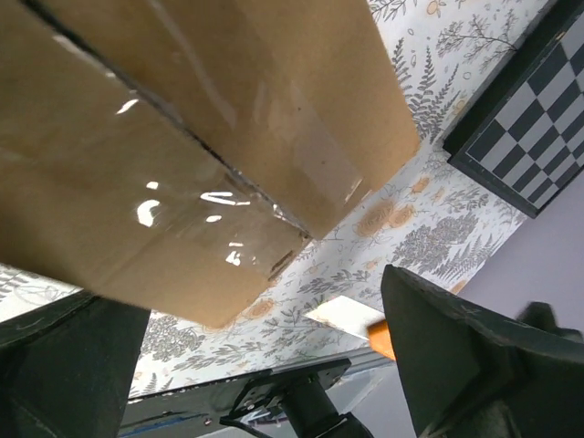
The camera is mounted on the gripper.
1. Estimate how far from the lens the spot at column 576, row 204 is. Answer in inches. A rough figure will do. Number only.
24
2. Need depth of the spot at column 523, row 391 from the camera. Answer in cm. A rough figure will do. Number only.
7
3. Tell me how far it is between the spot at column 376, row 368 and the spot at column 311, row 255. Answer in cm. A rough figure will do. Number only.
44
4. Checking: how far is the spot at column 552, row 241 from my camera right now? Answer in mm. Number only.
618
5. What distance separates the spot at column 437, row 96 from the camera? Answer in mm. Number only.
315
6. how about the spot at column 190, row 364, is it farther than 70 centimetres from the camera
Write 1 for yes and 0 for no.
0
